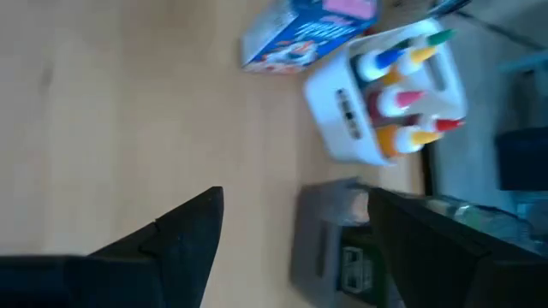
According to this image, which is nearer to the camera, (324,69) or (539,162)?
(324,69)

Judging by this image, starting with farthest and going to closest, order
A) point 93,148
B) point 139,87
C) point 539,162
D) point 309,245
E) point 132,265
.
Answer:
point 539,162 → point 309,245 → point 139,87 → point 93,148 → point 132,265

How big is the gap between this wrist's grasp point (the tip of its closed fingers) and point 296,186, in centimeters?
22.2

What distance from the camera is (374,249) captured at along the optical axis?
0.923 ft

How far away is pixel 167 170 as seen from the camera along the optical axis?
26.0 cm

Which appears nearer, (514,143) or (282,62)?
(282,62)

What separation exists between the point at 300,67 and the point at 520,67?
3.277 meters

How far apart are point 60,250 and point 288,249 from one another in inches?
8.27

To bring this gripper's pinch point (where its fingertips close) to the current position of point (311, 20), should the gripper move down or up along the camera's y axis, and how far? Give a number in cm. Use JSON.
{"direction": "up", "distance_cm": 12.7}

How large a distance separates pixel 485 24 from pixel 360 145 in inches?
119.63

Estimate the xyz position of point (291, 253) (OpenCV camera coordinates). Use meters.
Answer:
(0.021, 0.113, 0.311)

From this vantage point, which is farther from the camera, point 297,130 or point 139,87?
point 297,130

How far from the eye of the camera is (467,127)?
2107mm

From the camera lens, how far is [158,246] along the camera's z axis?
0.203 ft

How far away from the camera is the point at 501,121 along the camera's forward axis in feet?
7.847

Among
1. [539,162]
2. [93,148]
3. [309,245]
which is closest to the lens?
[93,148]

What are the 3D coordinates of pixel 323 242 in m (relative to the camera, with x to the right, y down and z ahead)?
(0.047, 0.085, 0.261)

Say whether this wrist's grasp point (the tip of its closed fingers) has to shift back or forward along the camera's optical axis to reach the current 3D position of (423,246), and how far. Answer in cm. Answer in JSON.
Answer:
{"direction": "back", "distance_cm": 3.5}

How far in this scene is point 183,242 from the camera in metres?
0.069

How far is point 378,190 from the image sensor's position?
0.100 m

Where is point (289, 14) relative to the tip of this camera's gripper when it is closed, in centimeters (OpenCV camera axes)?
(0.3, -12.8, 11.1)

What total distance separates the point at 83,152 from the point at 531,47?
3925mm

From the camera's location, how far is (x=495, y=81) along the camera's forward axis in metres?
2.428

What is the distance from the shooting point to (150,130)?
10.08 inches

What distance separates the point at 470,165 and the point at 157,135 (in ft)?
7.890

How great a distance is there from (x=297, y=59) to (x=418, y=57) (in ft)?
0.417

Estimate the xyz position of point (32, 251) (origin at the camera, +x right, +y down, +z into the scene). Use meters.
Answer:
(-0.180, 0.074, 0.206)
